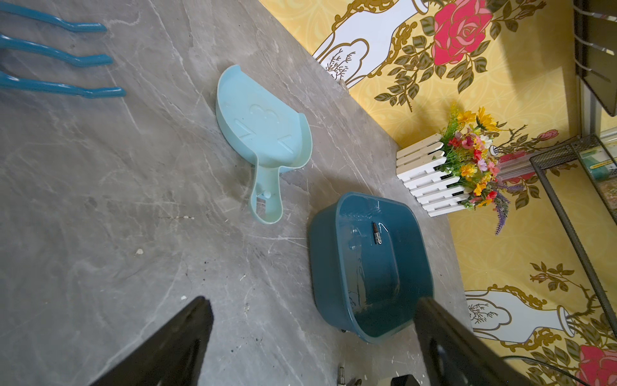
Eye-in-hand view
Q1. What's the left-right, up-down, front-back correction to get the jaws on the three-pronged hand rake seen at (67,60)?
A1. 19.9 cm left, 9.5 cm up, 13.8 cm forward

